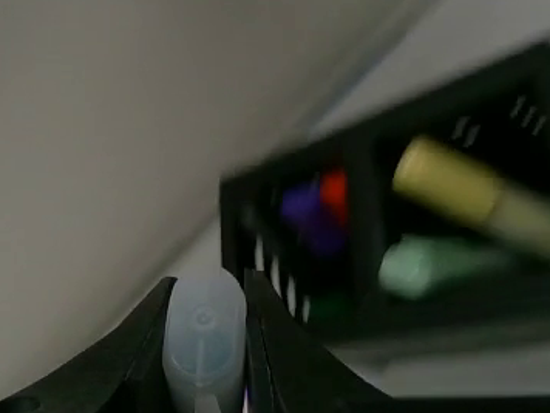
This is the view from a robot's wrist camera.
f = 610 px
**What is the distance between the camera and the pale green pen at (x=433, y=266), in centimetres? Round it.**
The camera is 24 centimetres from the pale green pen at (x=433, y=266).

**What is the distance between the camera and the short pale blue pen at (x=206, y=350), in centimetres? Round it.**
The camera is 11 centimetres from the short pale blue pen at (x=206, y=350).

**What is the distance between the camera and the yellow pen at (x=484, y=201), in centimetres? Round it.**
The camera is 24 centimetres from the yellow pen at (x=484, y=201).

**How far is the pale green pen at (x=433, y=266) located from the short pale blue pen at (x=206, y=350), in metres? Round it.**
Just about 0.15 metres.

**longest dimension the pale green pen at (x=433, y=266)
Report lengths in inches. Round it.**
Around 2 inches, longest side.

